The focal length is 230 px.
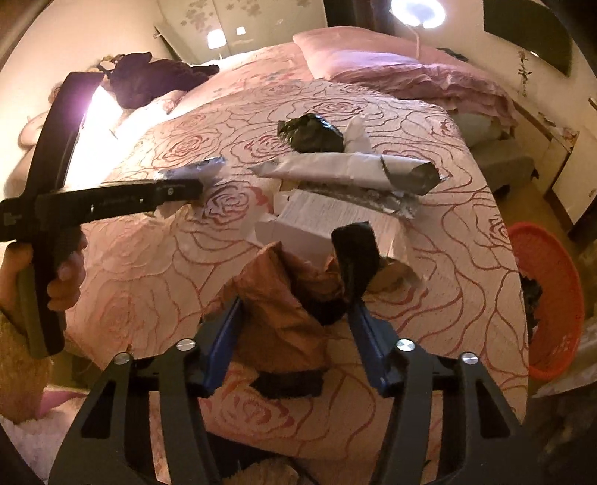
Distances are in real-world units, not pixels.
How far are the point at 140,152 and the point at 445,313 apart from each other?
49.9 centimetres

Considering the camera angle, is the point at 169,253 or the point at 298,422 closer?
the point at 298,422

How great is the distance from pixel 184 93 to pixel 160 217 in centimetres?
134.6

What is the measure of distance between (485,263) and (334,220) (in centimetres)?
13.1

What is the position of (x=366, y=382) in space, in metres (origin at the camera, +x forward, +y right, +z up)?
(0.116, 0.042, -0.082)

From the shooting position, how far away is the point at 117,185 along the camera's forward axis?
99 mm

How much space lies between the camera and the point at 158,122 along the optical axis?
84.1 centimetres

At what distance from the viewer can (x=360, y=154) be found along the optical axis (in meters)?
0.162

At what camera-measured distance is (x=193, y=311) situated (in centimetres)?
15.8

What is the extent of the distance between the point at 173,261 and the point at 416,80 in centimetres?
77.8

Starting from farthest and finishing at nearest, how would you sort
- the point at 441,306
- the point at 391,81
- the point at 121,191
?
the point at 391,81
the point at 441,306
the point at 121,191

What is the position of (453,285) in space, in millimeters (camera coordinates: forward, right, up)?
(136, 114, -29)

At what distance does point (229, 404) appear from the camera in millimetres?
119

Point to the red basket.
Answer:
(549,298)

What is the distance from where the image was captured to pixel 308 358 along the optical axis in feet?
0.339

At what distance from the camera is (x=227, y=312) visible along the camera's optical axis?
3.80 inches

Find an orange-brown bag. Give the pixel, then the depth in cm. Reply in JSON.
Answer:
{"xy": [283, 305], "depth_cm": 10.6}

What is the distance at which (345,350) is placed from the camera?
12.9 centimetres

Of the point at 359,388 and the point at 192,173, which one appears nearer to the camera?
the point at 359,388
